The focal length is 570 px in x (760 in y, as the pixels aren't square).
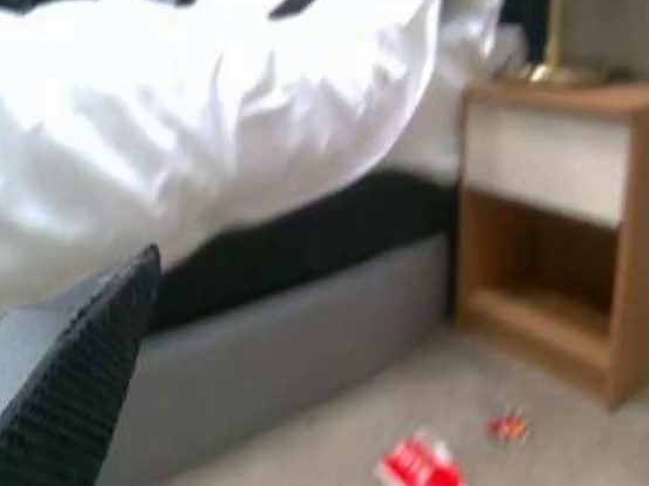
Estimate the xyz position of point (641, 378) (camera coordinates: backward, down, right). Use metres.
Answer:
(-1.160, 0.212, 0.660)

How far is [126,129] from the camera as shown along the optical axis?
0.79 m

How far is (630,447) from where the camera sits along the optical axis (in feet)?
3.30

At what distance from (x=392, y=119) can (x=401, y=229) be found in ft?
0.72

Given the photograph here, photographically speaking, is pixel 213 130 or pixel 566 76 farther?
pixel 566 76

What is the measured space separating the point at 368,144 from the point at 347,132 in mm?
48

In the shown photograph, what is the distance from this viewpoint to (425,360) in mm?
1266

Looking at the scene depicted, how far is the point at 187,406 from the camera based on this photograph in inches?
36.62

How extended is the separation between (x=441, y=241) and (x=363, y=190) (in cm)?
26.6

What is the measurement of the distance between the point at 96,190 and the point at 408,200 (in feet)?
2.07

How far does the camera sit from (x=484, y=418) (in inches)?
42.89

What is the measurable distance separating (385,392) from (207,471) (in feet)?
1.22

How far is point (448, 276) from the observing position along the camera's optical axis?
1.32m

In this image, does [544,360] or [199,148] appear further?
[544,360]

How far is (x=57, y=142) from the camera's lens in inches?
29.11

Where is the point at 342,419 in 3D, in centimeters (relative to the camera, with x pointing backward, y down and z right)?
(-108.9, 24.9, 3.6)

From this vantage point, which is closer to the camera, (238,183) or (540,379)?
(238,183)

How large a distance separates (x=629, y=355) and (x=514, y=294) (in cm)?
34.5

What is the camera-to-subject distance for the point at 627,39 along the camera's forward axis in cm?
125.7

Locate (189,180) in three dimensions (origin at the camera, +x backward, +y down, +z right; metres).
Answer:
(-0.847, -0.069, -0.193)

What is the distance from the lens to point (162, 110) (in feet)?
2.68
